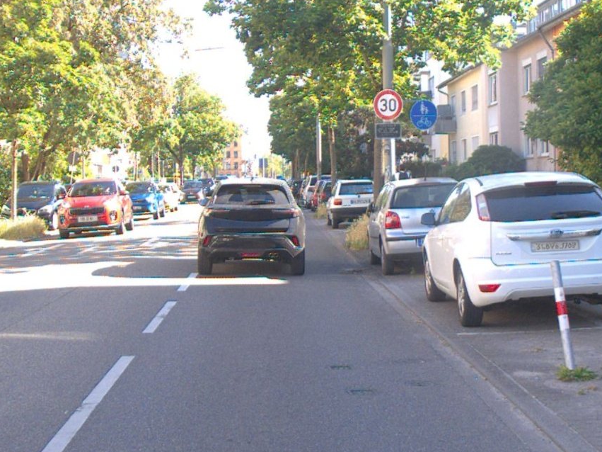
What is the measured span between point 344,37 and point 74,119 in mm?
25548

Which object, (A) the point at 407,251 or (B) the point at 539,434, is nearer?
(B) the point at 539,434

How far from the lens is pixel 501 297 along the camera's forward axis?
36.6 feet

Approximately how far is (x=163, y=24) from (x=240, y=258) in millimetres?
40722

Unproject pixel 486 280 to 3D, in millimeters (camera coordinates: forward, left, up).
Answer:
(11207, -1821, -503)

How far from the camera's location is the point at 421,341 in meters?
10.8

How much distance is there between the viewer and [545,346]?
1003 centimetres

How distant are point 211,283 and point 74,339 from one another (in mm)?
5835

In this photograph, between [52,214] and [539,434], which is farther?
[52,214]

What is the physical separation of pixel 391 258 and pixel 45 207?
22.7m

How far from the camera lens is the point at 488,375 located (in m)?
8.76

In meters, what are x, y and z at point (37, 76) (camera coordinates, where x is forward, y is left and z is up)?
(33.65, 7.74, 4.20)

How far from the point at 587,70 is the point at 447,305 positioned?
33.5 ft

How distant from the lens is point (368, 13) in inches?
909

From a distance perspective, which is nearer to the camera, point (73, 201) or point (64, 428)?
point (64, 428)

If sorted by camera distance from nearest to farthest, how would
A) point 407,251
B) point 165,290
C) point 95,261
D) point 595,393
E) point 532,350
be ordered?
1. point 595,393
2. point 532,350
3. point 165,290
4. point 407,251
5. point 95,261

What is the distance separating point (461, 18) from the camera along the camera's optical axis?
24.9 m

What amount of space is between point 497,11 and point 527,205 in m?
16.0

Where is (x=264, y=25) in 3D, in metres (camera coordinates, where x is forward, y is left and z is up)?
(22.66, 0.72, 3.79)

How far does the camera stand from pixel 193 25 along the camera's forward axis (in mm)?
59588

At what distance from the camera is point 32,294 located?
15.8 m

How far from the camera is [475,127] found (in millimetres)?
74375

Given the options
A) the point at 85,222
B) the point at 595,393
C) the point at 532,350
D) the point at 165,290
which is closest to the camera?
the point at 595,393
